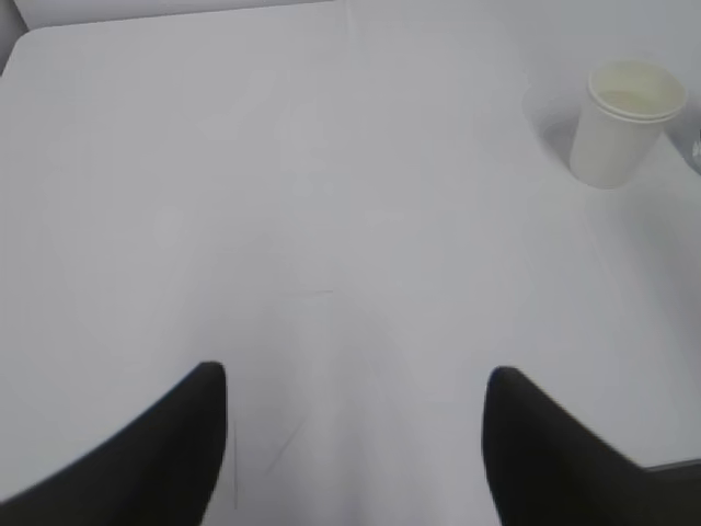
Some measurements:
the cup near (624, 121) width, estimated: 0.066 meters
